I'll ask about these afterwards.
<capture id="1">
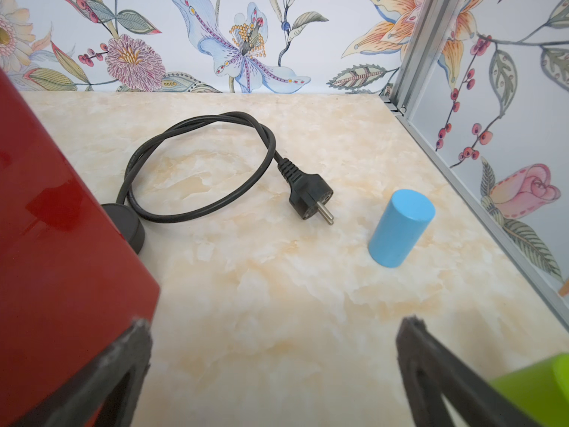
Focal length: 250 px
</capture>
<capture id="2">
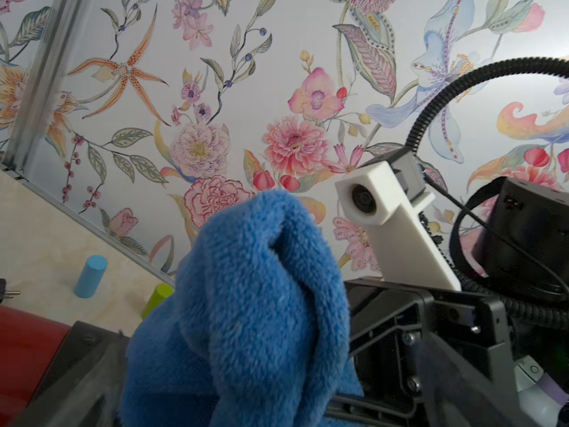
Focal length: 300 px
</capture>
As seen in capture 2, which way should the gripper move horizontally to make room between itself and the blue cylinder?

right

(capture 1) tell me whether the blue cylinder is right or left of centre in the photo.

right

